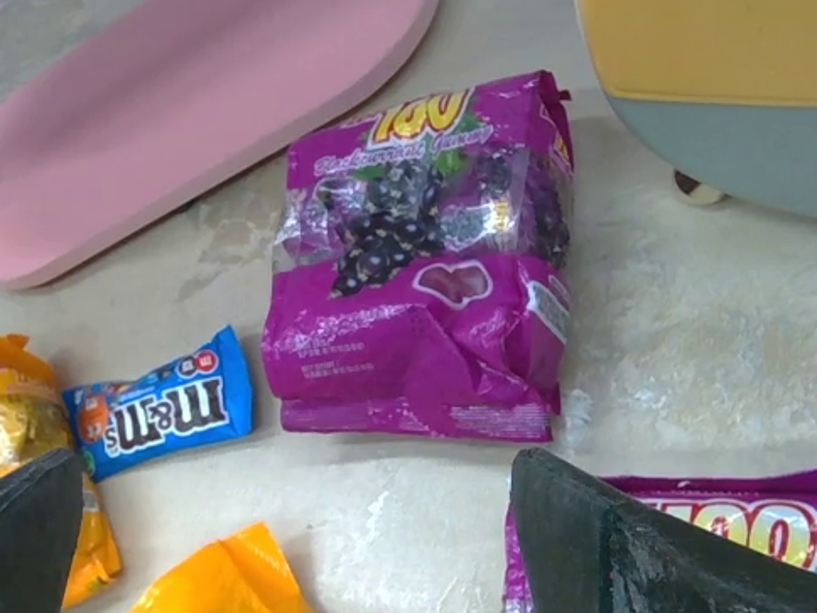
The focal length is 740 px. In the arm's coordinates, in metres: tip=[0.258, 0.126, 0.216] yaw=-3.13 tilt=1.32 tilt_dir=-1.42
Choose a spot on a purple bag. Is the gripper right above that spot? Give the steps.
Purple bag: at (790, 529)
Where the gripper would land: (515, 582)
Offset right in the picture ≈ 0.101 m
Offset up in the picture ≈ 0.004 m
Picture right, in the arm's axes = (cos(yaw), sin(yaw)) = (cos(-3.13), sin(-3.13)) = (-1.000, -0.012)
Picture up, in the arm's axes = (-sin(yaw), cos(yaw)) = (0.012, -1.000)
Move = offset right · picture right + offset up · picture up = 0.101 · (-1.000, -0.012) + 0.004 · (0.012, -1.000) = (-0.101, -0.005) m
Goal = tip + move = (0.258, 0.126) + (-0.101, -0.005) = (0.157, 0.121) m
Distance to move = √((-0.101)² + (-0.005)²) = 0.101 m
Lined up (within 0.02 m)? 0.101 ≥ 0.02, so no
